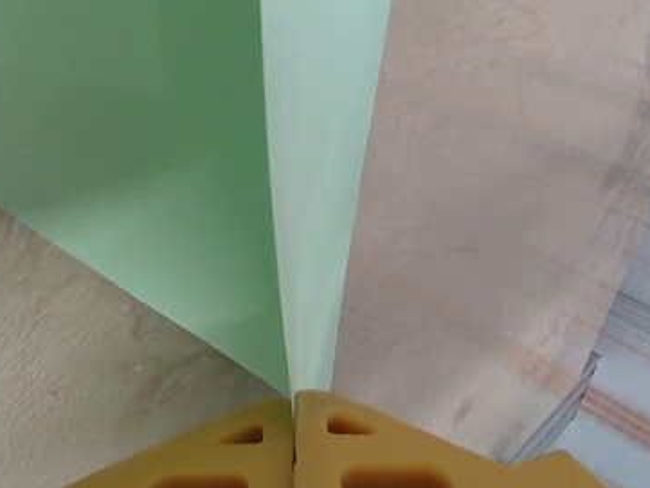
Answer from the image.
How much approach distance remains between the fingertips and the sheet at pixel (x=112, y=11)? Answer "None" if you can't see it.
0.3 inches
